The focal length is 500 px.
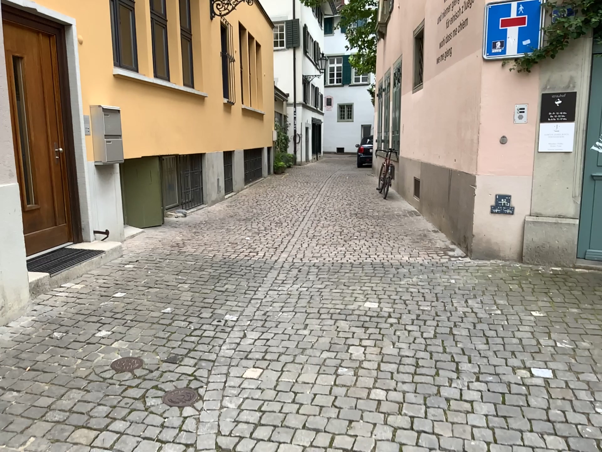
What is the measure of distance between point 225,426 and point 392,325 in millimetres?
1638

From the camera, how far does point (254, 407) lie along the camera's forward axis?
2.64 meters

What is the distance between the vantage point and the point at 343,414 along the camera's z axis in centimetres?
255

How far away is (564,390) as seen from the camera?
8.94 ft

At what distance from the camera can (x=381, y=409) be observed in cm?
259

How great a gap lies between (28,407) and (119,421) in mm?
502

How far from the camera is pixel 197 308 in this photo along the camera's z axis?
4102 millimetres

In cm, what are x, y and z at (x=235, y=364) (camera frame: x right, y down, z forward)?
(-38, 86, 312)

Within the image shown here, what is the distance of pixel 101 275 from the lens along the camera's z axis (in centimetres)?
481

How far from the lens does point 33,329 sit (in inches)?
138

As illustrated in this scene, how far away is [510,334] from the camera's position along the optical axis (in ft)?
11.3

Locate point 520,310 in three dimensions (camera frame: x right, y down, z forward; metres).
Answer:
(1.73, 0.65, 3.87)

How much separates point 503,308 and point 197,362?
7.83ft

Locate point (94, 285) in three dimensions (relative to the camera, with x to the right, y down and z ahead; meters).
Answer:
(-1.82, 0.53, 4.52)

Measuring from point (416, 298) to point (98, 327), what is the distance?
8.29 feet

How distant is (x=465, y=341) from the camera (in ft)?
11.0

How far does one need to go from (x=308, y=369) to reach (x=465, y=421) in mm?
956
